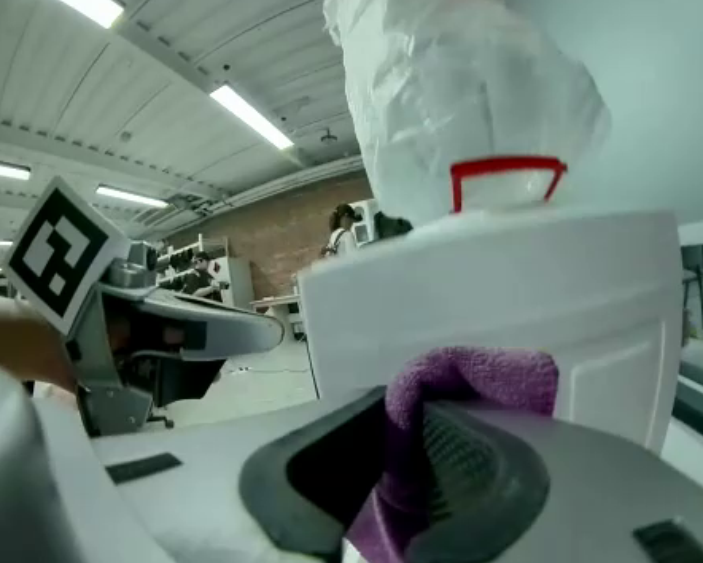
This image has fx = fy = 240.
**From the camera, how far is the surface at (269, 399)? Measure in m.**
roughly 1.952 m

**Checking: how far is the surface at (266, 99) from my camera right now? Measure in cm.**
roughly 219.2 cm

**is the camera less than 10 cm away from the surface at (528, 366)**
yes

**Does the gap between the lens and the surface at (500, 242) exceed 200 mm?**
no

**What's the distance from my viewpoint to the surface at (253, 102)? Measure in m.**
roughly 1.907 m

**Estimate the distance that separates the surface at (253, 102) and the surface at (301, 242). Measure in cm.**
roughly 221.7 cm

